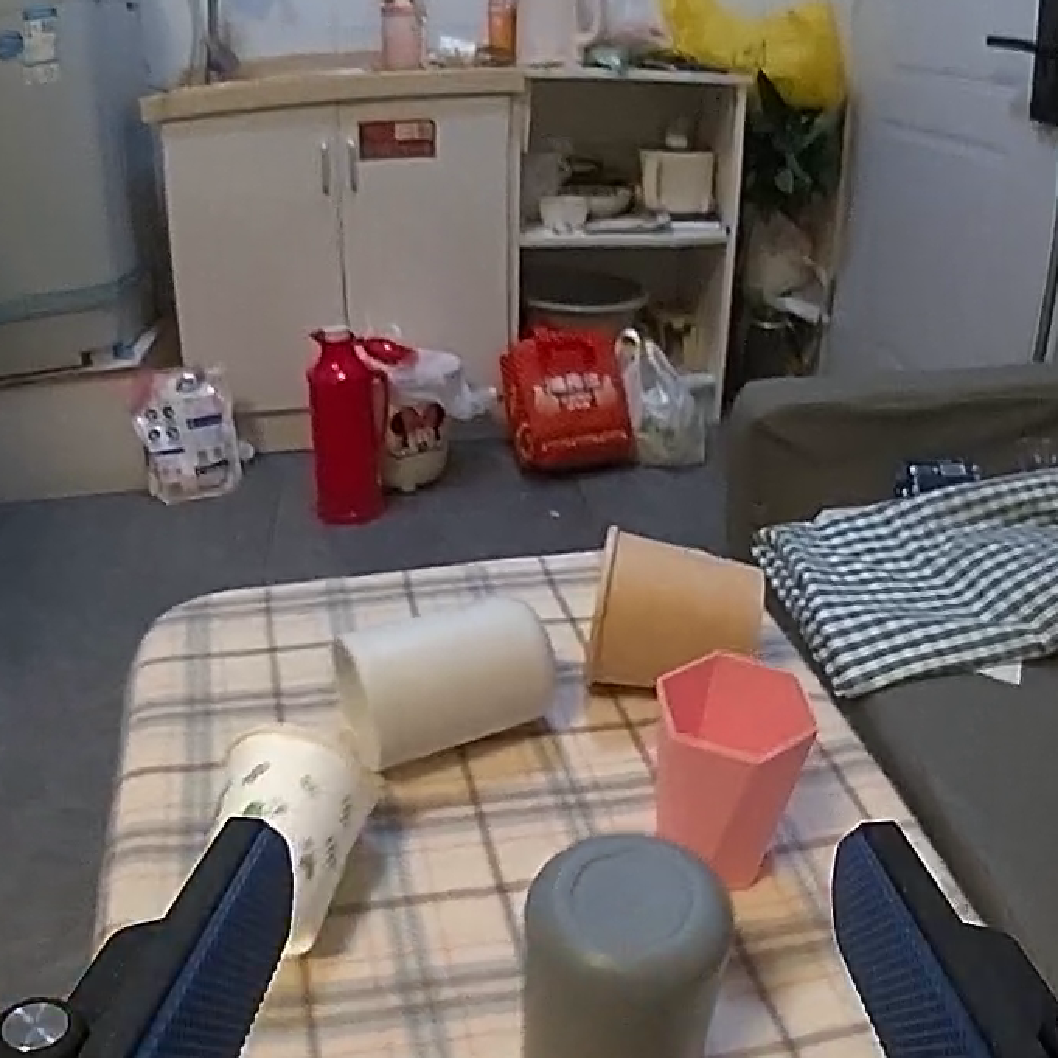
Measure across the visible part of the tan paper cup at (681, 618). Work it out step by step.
True size ≈ 8.7 cm
Endpoints: (597, 605), (760, 632)
Size in pixels = sqrt((760 - 597)^2 + (632 - 605)^2) = 165 px
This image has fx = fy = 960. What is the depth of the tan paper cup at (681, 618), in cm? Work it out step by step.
Distance = focal length * true size / size in pixels = 960 * 8.7 / 165 = 50.6 cm
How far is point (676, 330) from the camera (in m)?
2.23
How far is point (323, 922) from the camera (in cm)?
39.7
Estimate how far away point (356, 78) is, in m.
1.62
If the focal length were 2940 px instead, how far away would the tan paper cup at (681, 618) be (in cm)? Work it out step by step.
Distance = focal length * true size / size in pixels = 2940 * 8.7 / 165 = 155.0 cm
